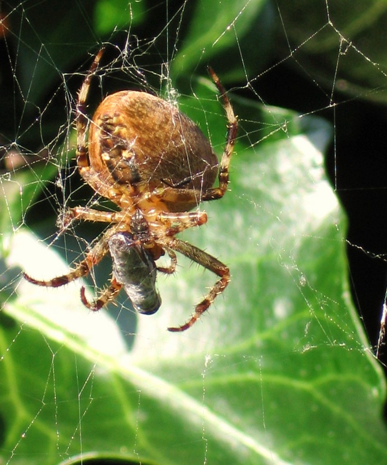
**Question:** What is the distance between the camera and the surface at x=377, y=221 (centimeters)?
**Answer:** 8.6cm

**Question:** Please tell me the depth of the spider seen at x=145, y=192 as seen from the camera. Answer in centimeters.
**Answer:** 8.4cm

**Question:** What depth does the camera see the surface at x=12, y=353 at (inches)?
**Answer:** 3.2in

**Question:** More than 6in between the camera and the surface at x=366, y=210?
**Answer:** No

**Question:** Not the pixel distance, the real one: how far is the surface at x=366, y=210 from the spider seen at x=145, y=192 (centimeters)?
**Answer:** 2.2cm

